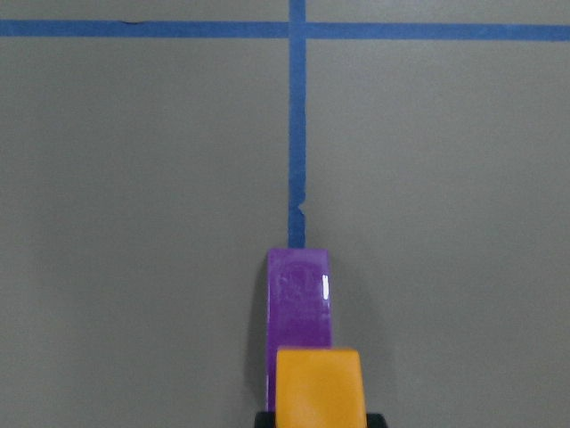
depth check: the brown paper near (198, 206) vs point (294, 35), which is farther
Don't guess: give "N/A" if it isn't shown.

N/A

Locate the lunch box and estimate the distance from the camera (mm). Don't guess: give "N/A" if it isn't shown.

N/A

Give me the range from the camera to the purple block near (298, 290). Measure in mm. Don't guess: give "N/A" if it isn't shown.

200 millimeters.

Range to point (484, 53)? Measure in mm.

240 millimeters.

